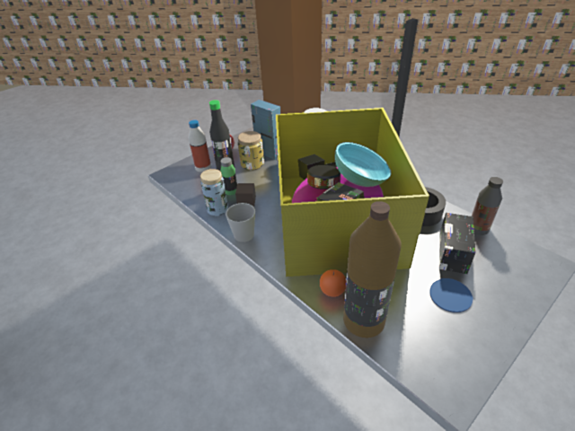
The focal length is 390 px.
(1) I'd like to know which is nearer the camera: the box at [266, 126] or the jar at [214, 192]. Answer in a sentence.
Solution: The jar sits closer.
(2) What distance separates the jar at [214, 192] from the box at [266, 126], in cm? Tell me briefly.
Solution: 32.9 centimeters
(3) Does pixel [314, 197] or pixel [346, 314] sit farther from the camera? Tell me briefly.
Solution: Pixel [314, 197].
(4) Give me the depth of the bottle at [219, 136]. Use cm. Answer in a sentence.
Solution: I'd estimate 118.9 centimeters.
(5) How far does the block at [245, 193] lie from the point of view of this shot, in cm? Answer in a sentence.
Solution: I'd say 111.1 centimeters.
(6) Need the farther of pixel [319, 335] and pixel [286, 268] from the camera. Answer in a sentence.
Solution: My answer is pixel [319, 335].
